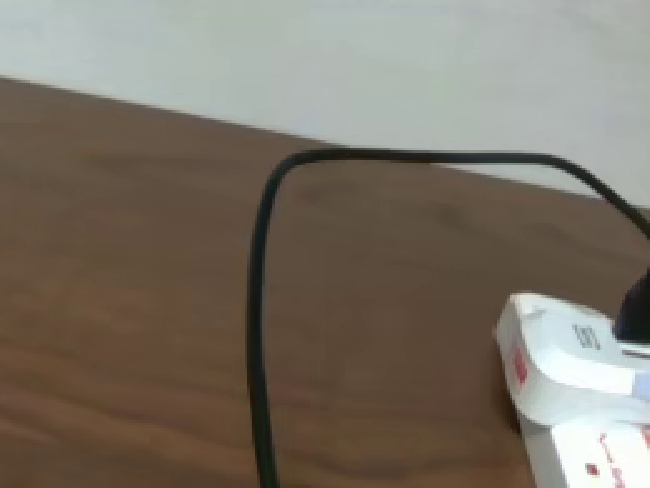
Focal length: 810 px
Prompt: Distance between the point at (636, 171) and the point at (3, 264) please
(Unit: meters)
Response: 0.466 meters

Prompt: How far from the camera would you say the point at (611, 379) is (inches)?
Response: 13.4 inches

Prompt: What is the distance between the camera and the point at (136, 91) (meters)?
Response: 0.613 meters

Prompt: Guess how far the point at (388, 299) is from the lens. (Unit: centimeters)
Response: 44.9 centimeters

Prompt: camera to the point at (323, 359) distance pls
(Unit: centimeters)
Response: 39.2 centimeters

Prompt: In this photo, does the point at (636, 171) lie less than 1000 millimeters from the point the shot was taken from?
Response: yes

